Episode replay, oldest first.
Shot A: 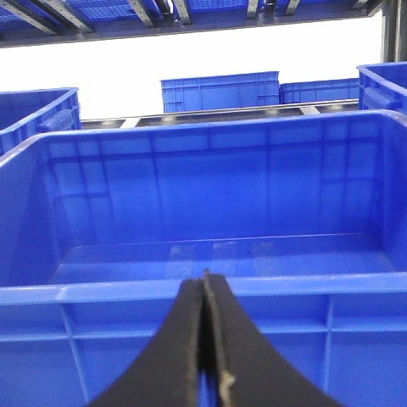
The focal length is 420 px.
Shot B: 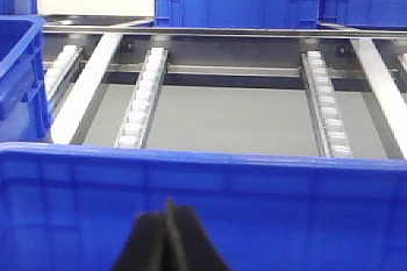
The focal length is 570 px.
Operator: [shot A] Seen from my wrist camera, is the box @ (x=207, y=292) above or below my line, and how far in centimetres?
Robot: up: 1.3
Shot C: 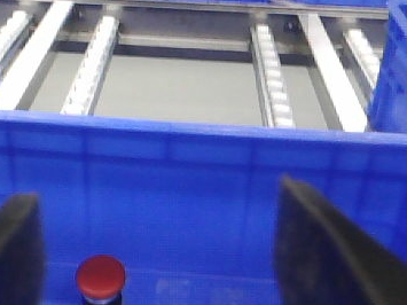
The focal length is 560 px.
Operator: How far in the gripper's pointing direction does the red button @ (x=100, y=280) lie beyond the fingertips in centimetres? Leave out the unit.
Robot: 25.1
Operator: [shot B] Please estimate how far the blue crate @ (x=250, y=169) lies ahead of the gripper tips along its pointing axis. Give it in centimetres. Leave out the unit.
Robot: 32.1
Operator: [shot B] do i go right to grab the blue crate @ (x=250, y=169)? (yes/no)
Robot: Yes
